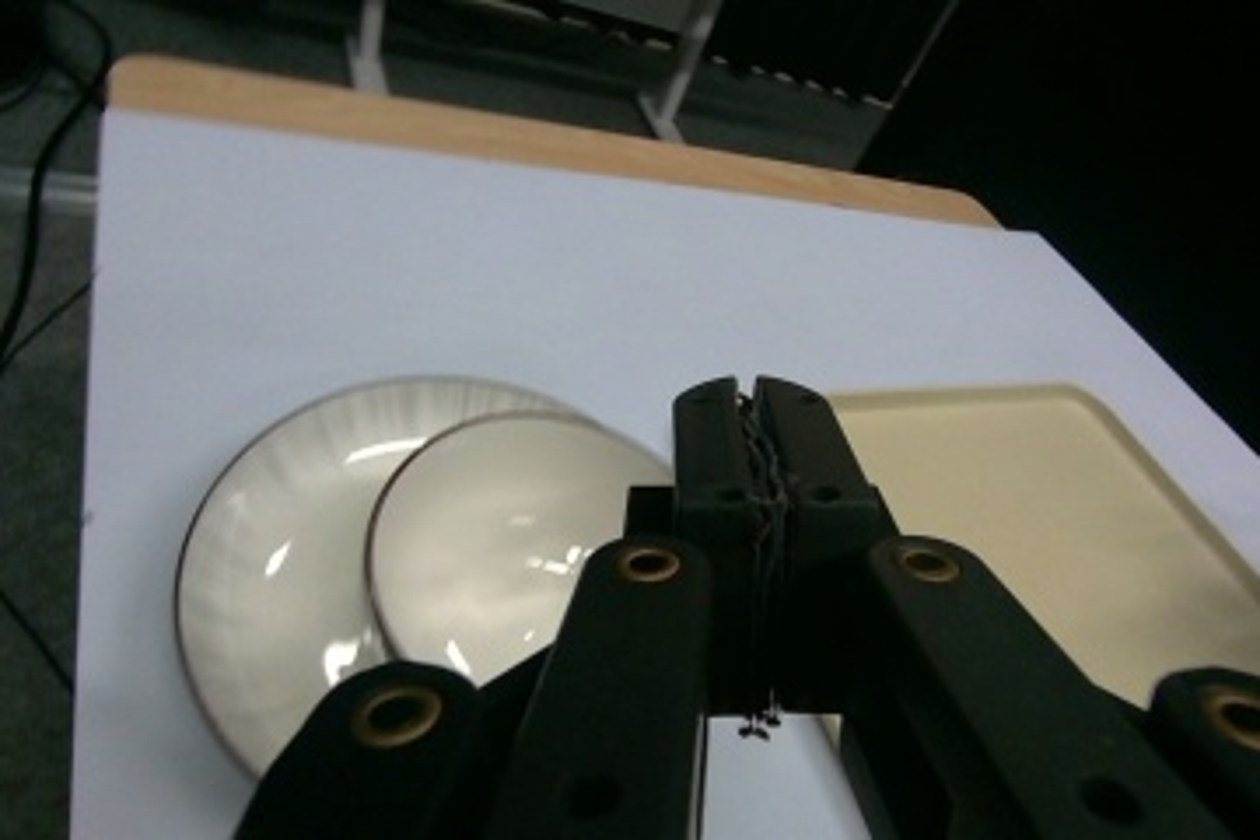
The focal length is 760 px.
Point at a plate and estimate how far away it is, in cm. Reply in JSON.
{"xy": [278, 628], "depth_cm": 24.3}
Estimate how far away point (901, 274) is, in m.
0.612
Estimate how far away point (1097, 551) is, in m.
0.464
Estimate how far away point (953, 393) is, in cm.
50.3
